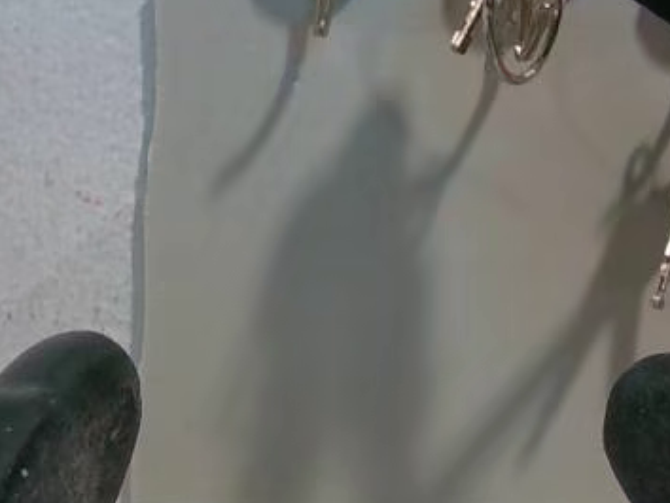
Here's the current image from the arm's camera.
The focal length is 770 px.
Between the point at (371, 479) and the point at (97, 460), the one more in the foreground is the point at (97, 460).
The point at (250, 86) lies at roughly 240 mm from the camera.
Seen from the camera, the point at (69, 8) lies at a depth of 234 mm.
The 3D distance between the point at (36, 78) and the point at (591, 67) comes to 173 mm.
The depth of the point at (392, 135) is 247 mm.
From the look of it, the point at (591, 67) is 248 mm from the camera.
The 3D distance between the point at (392, 135) and the point at (250, 86) comes to 47 mm.
